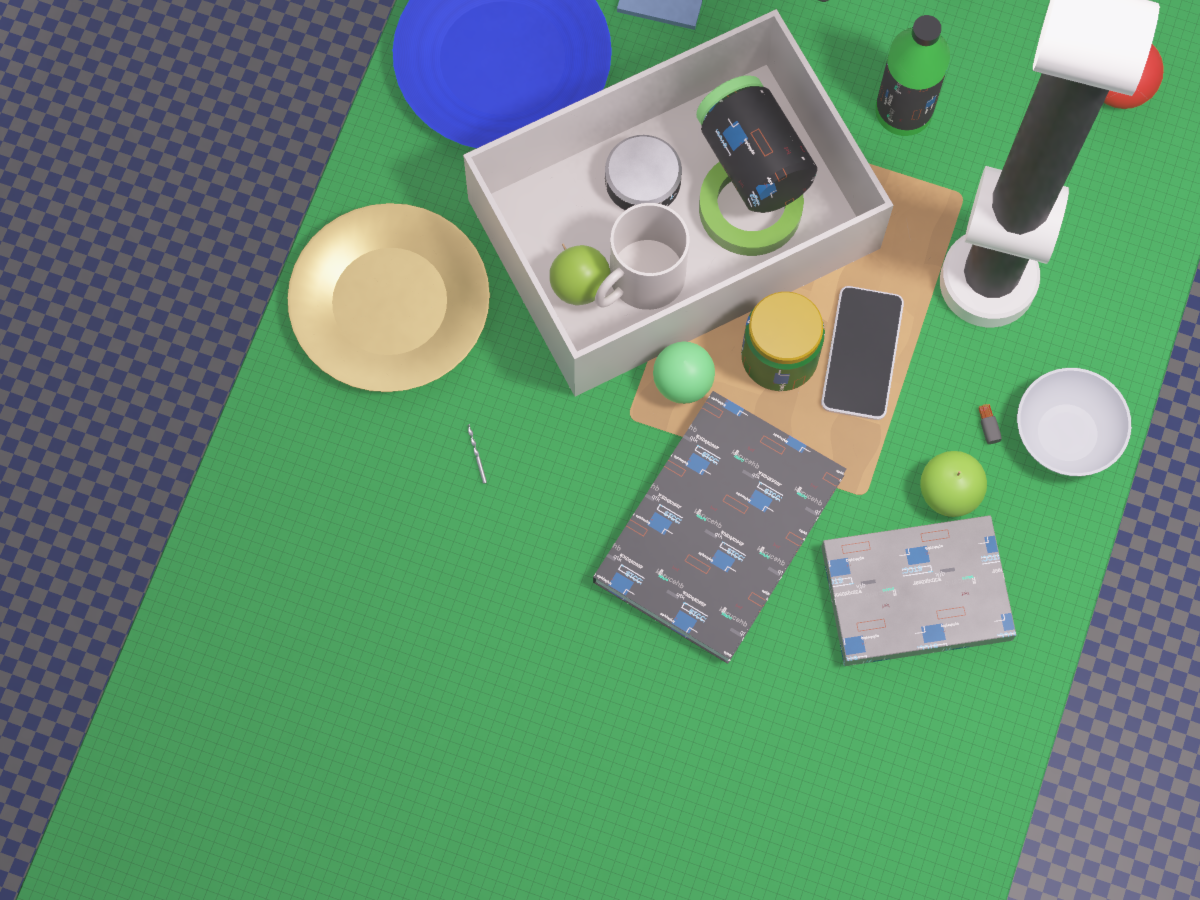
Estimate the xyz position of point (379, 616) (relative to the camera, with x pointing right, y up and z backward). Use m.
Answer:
(-0.232, -0.176, -2.610)

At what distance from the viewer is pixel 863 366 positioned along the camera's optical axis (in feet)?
8.82

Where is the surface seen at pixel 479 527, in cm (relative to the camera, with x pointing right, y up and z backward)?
(-12.9, -8.3, -264.1)

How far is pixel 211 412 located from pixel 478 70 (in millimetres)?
952

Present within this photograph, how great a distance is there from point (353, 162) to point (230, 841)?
2.513ft

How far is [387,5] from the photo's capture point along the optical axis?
3766 millimetres

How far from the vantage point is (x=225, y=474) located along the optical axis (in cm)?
265.7

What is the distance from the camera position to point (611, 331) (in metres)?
2.71

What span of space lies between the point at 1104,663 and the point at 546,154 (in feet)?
4.03

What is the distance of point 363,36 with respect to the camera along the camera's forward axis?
3.75 m

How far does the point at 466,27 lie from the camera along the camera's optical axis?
2816mm

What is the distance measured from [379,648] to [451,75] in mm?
665

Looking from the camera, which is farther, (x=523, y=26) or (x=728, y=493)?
(x=523, y=26)

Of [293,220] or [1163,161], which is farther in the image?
[293,220]

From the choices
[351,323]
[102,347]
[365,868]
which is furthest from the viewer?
[102,347]

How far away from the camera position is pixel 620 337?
258.0 cm

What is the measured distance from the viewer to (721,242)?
2.73 meters
